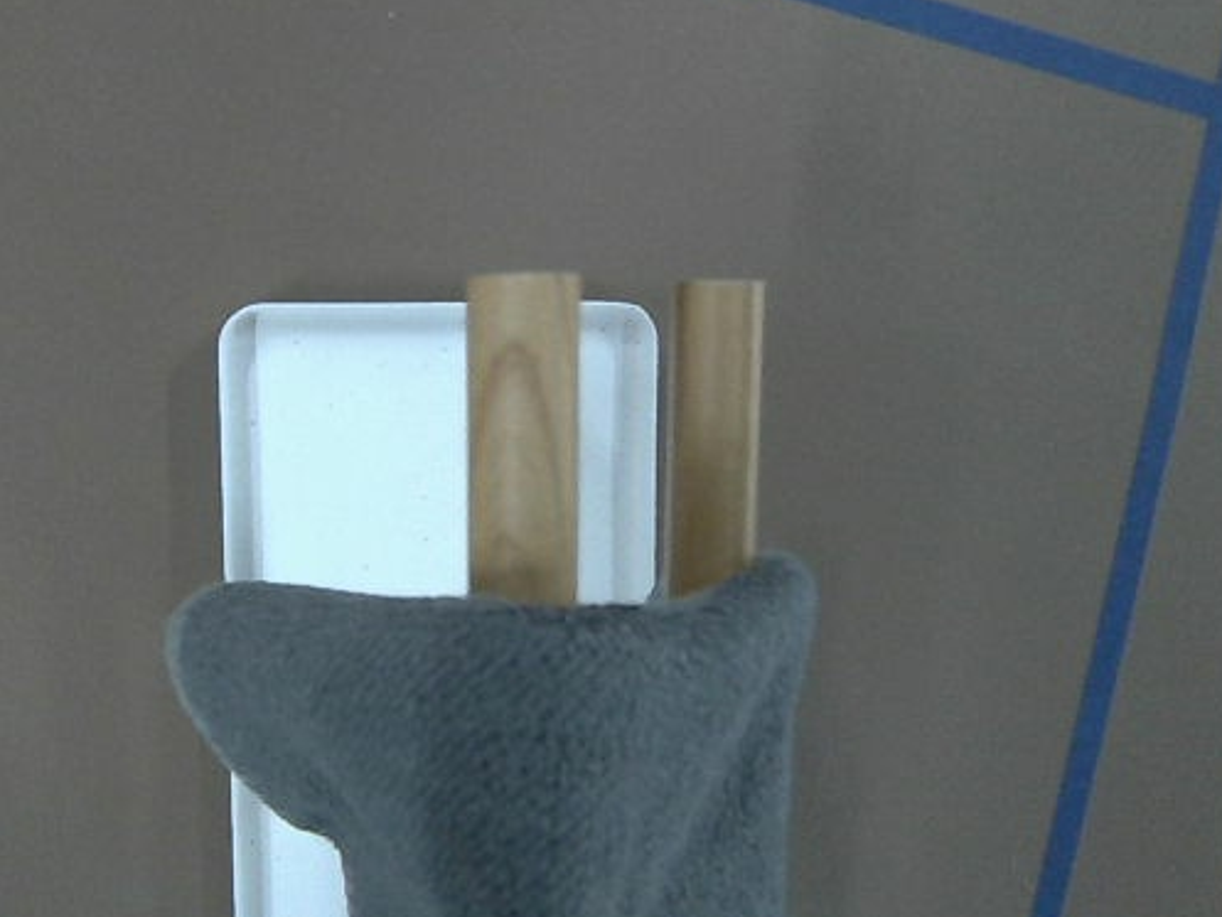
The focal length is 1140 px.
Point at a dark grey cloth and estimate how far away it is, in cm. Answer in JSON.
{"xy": [547, 787], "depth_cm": 13.4}
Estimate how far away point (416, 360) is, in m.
0.297
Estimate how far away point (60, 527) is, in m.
0.281
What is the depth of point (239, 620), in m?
0.175
